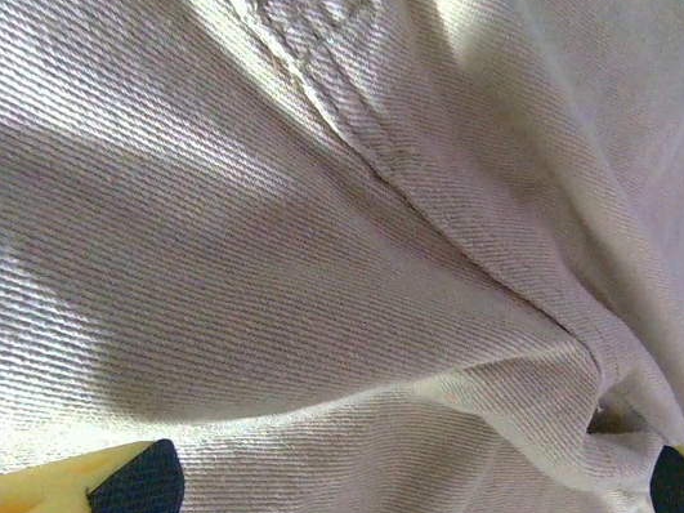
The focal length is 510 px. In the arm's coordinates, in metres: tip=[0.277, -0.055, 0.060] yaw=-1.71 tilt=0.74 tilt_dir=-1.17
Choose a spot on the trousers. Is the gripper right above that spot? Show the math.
Trousers: pixel (385, 228)
Spot straight below the gripper: (327, 382)
Gap right in the image ≈ 0.022 m
Gap up in the image ≈ 0.036 m
Image right, in the arm's axes = (cos(yaw), sin(yaw)) = (cos(-1.71), sin(-1.71)) = (-0.139, -0.990)
Image up, in the arm's axes = (-sin(yaw), cos(yaw)) = (0.990, -0.139)
Move = gap right × image right + gap up × image up = 0.022 × (-0.139, -0.990) + 0.036 × (0.990, -0.139) = (0.033, -0.027) m
New position = tip + move = (0.277, -0.055) + (0.033, -0.027) = (0.310, -0.082) m
Length of the move = √(0.033² + (-0.027)²) = 0.043 m
Lined up (within 0.02 m)? 0.043 ≥ 0.02, so no
